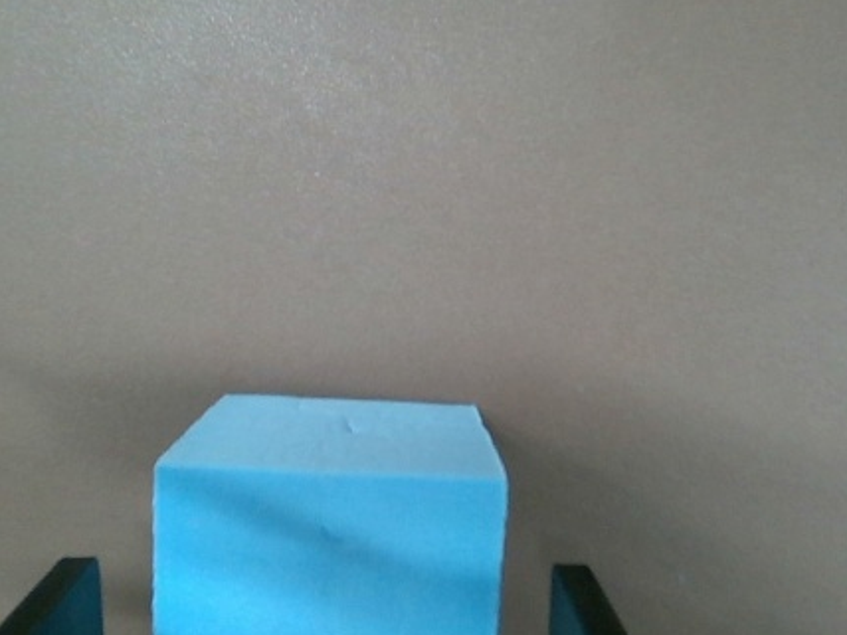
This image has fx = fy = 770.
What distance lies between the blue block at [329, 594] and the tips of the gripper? The fingertips are 3.6 centimetres from the blue block at [329, 594].
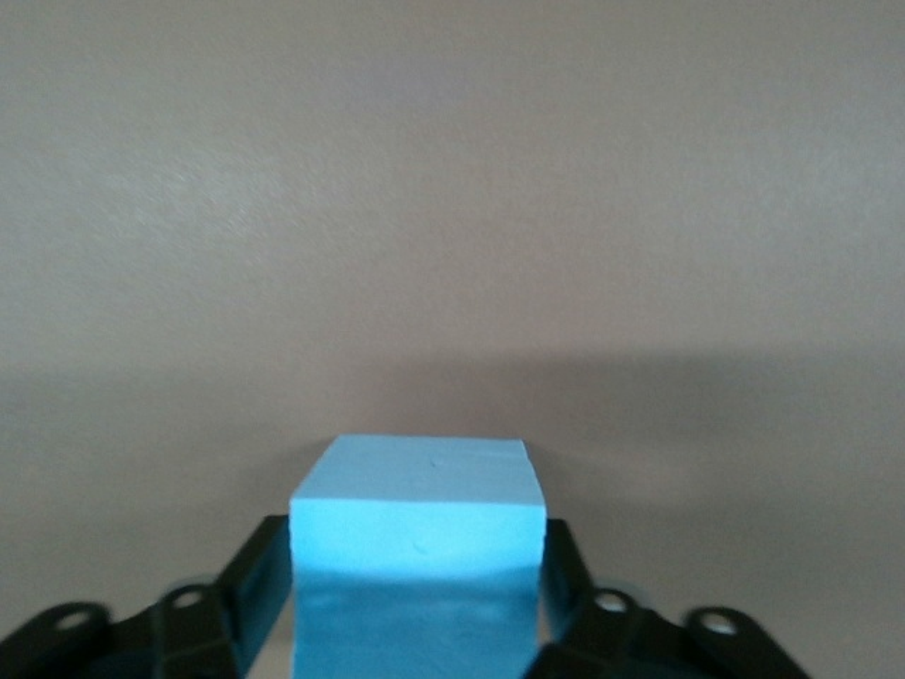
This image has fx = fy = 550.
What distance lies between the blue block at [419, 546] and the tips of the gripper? The fingertips are 4.0 centimetres from the blue block at [419, 546].
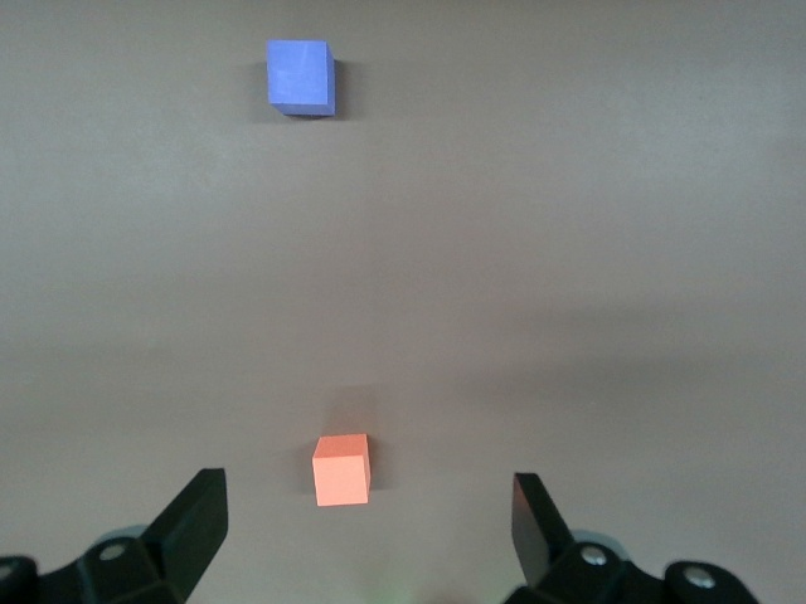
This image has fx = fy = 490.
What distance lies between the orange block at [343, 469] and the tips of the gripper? The fingertips are 44.1 centimetres from the orange block at [343, 469].
